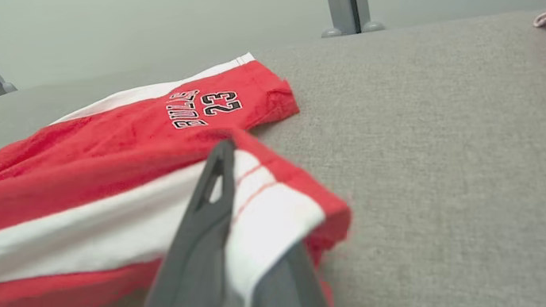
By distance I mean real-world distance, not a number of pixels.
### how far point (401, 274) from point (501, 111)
roughly 5.1 inches

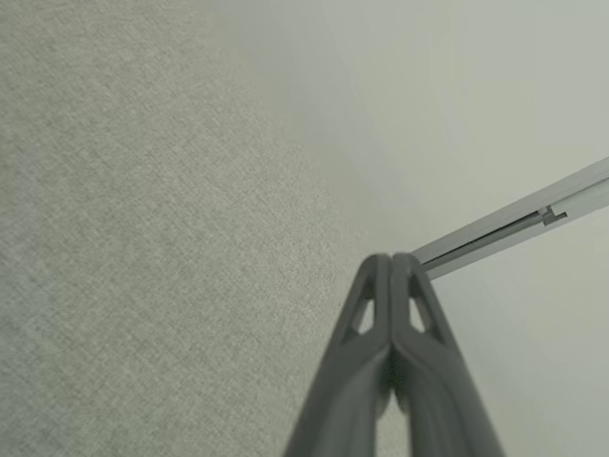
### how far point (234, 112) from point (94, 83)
roughly 4.3 inches

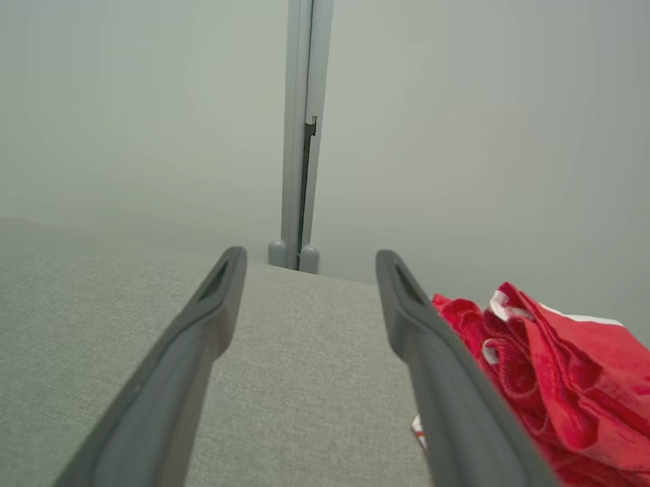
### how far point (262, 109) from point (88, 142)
roughly 16.3 inches

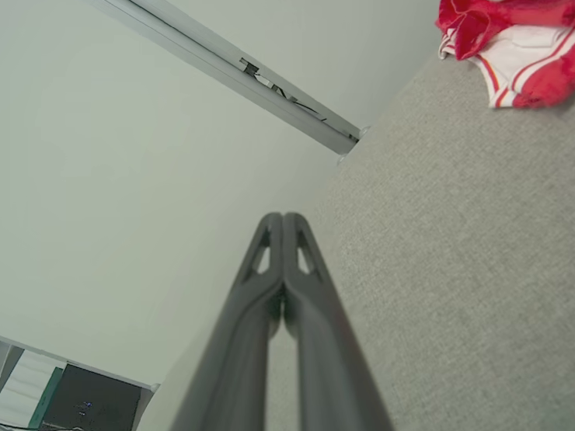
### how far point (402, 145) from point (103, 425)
roughly 88.4 inches

